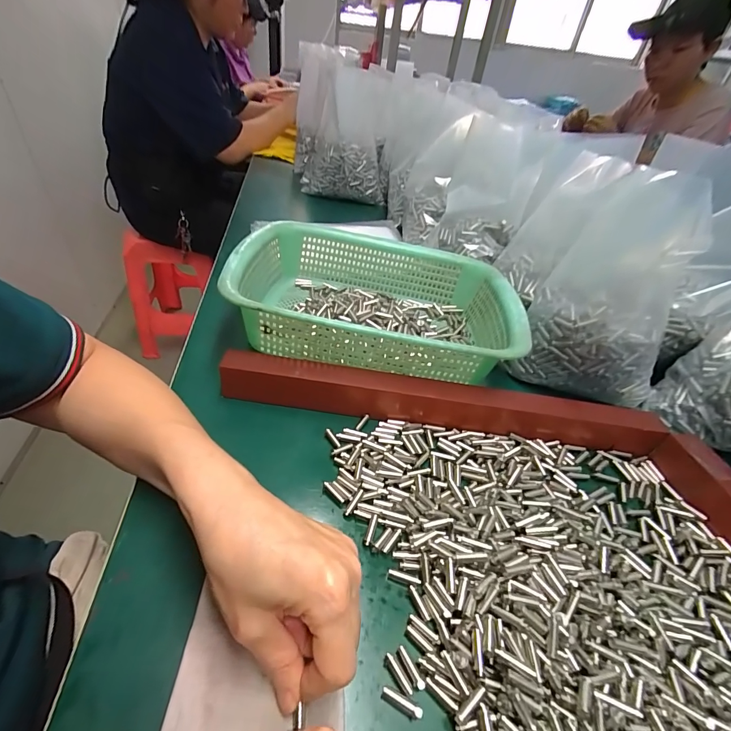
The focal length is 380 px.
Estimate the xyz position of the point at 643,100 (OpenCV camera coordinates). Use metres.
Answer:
(0.863, -0.822, 1.253)

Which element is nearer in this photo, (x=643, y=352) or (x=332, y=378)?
(x=332, y=378)

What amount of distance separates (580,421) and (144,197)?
1233mm

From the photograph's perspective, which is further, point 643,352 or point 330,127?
point 330,127

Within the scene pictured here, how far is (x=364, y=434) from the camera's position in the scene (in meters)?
0.331

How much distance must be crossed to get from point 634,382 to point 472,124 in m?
0.415

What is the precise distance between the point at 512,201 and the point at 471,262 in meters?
0.099

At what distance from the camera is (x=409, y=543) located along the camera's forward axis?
0.851ft

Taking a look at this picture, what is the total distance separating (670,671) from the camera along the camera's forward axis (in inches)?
8.71

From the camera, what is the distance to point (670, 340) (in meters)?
0.423

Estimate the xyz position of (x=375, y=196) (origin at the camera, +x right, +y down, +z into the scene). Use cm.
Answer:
(2.0, -36.9, 84.8)

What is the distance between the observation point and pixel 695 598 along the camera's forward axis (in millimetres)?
260

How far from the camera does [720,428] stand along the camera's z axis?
364 millimetres

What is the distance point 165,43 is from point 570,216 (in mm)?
999

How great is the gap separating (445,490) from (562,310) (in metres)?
0.212

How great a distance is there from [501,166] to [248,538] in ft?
1.983

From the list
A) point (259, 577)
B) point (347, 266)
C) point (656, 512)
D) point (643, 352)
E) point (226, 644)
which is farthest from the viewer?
point (347, 266)

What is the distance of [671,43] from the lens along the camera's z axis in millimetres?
1060

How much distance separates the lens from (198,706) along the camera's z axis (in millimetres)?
178

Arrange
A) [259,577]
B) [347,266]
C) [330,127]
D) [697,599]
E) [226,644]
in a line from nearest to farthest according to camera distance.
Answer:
[259,577] → [226,644] → [697,599] → [347,266] → [330,127]

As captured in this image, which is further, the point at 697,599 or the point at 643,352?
the point at 643,352

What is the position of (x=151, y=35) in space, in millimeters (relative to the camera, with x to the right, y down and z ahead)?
(-492, -754, 881)

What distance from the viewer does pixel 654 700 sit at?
203 millimetres
